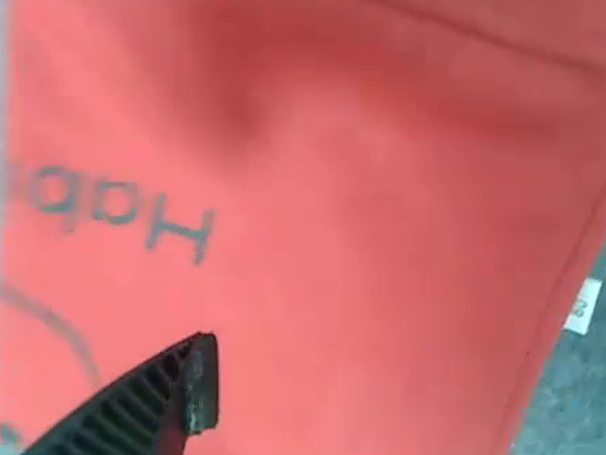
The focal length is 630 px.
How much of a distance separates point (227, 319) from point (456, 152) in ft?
0.25

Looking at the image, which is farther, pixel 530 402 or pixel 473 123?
pixel 530 402

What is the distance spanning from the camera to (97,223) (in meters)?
0.17

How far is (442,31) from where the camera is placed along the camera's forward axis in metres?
0.15

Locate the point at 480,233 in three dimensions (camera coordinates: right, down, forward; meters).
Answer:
(0.046, 0.002, 0.169)

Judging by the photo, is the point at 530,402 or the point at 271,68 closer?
the point at 271,68

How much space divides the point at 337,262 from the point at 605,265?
0.07 metres

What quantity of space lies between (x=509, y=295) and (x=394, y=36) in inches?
3.06

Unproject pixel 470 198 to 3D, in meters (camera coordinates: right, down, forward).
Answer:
(0.042, -0.007, 0.165)

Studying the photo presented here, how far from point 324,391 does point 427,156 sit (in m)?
0.08

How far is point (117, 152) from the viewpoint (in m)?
0.17

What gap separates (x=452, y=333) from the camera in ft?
0.60

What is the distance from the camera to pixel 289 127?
0.526 ft

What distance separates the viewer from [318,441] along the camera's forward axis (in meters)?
0.20

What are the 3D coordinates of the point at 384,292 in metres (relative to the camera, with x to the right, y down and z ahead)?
(0.022, 0.018, 0.174)

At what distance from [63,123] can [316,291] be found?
3.32 inches

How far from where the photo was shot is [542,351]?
0.19 metres

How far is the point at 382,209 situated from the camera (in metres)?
0.17

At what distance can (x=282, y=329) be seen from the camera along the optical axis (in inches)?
7.09
